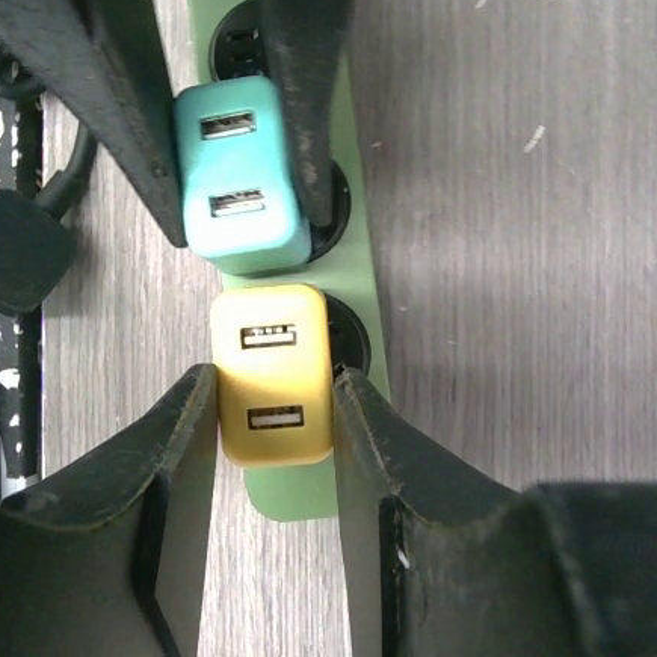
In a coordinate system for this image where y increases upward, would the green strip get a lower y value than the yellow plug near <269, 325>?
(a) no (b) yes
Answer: b
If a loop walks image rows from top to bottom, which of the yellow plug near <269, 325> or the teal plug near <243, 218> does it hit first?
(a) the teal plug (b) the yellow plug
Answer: a
